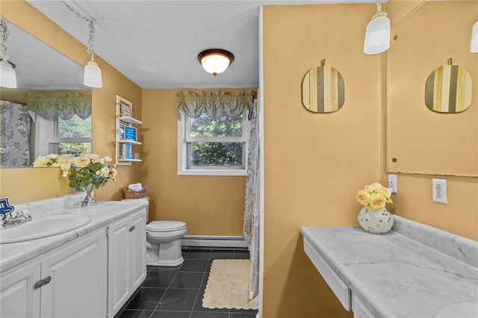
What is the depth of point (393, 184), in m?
1.403
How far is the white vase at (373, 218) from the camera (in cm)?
129.6
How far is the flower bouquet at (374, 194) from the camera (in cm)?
131.8
